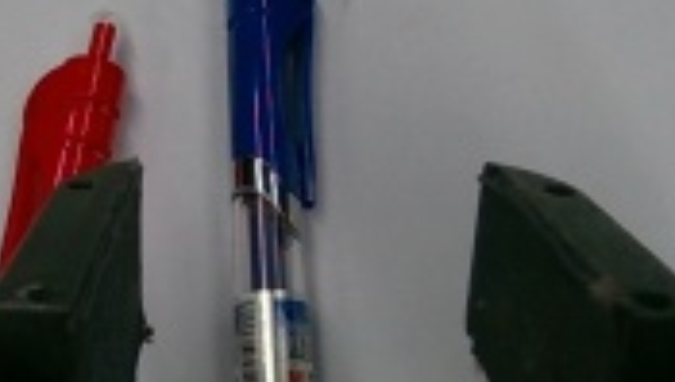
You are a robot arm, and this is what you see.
Question: What's the distance from my viewpoint to the red pen at column 67, row 117 (millimeters)? Tell me briefly.
Answer: Close to 135 mm.

Question: In this picture, how far from the camera is the blue pen at column 271, row 264 (millimeters)? Tell me briefly.
Answer: About 132 mm.

Question: Report the depth value at pixel column 194, row 237. (Unit: millimeters) Tell me briefly.
Answer: Close to 140 mm.

Question: What is the true 3D distance from the blue pen at column 271, row 264 to the red pen at column 67, row 117 (millimeters)? Tell me briefly.
Answer: About 42 mm, straight-line.

Question: Distance of pixel column 487, row 364 from the lens (millimeters)? Tell me briefly.
Answer: It's 102 mm away.

Question: Please give distance of pixel column 63, row 372 from pixel column 487, row 364. (Unit: millimeters) Tell me briefly.
Answer: Around 52 mm.

